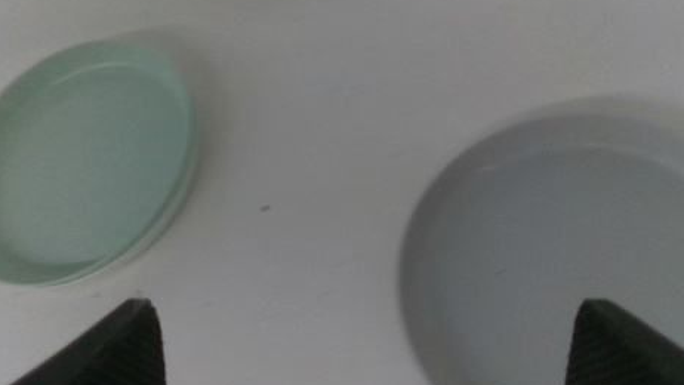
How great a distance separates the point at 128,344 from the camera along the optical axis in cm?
10.1

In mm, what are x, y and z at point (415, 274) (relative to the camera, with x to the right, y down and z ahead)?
(40, 45, 367)

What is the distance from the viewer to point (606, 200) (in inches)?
14.07

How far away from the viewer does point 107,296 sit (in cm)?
41.5

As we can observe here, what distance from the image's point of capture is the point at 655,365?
94 mm

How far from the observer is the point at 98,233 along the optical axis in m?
0.433

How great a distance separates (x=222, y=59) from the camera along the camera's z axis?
0.475 metres

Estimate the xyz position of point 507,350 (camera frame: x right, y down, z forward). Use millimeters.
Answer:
(82, 78, 338)

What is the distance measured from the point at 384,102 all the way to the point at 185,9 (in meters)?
0.189

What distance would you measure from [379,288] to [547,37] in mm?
185

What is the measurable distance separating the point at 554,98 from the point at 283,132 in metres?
0.167

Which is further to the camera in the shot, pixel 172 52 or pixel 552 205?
pixel 172 52

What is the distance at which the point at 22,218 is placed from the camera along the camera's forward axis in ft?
1.489

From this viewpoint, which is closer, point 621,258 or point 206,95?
point 621,258

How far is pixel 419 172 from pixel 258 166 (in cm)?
10.4

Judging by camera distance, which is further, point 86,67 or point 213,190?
point 86,67

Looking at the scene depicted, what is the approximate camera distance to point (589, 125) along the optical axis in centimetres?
37.9

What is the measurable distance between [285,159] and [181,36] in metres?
0.147

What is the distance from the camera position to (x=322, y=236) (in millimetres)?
393

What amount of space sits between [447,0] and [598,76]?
11.2 cm

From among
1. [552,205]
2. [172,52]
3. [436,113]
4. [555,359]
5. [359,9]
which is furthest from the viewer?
[172,52]

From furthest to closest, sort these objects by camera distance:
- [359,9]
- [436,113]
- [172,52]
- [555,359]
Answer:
[172,52], [359,9], [436,113], [555,359]

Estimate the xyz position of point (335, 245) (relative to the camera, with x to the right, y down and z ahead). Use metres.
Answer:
(-0.004, 0.030, 0.388)
